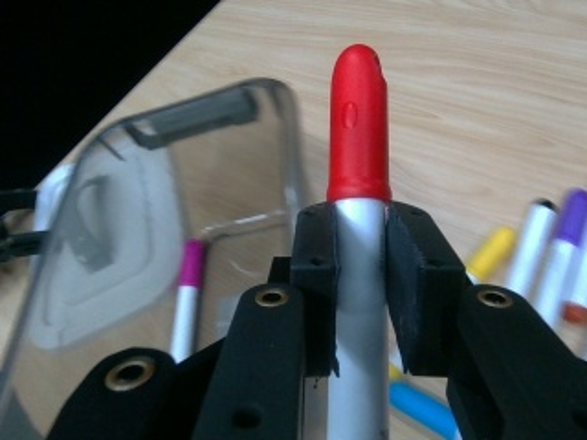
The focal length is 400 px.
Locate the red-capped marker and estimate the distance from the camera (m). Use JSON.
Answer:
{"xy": [358, 165], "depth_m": 0.103}

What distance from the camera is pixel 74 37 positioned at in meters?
0.831

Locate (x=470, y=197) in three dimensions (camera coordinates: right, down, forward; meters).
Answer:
(0.142, -0.018, 0.309)

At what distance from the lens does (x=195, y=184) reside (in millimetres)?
423

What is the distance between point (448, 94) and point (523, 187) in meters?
0.124

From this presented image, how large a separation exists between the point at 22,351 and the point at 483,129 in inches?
14.24

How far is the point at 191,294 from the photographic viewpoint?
0.335 m

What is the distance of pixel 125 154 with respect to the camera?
303mm

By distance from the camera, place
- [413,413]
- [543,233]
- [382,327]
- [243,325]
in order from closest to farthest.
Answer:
[243,325]
[382,327]
[413,413]
[543,233]

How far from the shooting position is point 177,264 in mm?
366

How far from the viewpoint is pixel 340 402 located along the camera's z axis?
0.089 m

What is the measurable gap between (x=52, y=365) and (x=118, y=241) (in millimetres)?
182

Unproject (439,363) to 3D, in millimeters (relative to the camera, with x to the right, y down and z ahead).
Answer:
(29, 28, 77)

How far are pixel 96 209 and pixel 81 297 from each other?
0.130m

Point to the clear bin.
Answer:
(147, 228)

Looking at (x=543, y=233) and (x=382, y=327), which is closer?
(x=382, y=327)

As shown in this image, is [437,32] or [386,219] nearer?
[386,219]

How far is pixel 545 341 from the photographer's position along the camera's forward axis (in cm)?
5.8

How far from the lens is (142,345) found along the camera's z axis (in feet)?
1.128

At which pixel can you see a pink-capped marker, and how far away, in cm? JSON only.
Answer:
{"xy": [186, 294], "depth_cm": 33.4}
